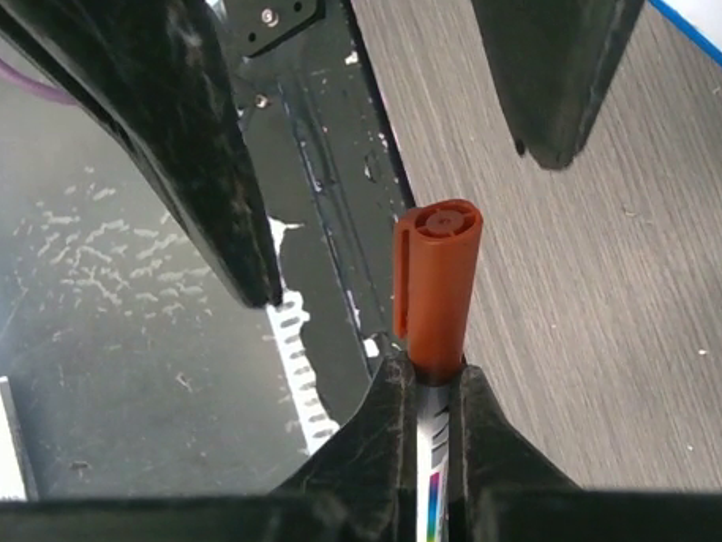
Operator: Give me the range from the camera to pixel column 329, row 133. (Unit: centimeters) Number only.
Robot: 44.0
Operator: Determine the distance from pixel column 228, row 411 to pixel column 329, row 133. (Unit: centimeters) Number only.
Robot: 21.1
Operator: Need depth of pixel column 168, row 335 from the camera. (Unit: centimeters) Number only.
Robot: 53.2
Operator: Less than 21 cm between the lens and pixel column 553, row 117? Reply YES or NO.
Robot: YES.
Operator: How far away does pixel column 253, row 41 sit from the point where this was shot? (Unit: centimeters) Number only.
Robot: 46.4
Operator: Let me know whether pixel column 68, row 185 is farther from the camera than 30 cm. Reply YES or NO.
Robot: YES.
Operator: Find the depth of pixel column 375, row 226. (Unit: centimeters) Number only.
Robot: 42.5
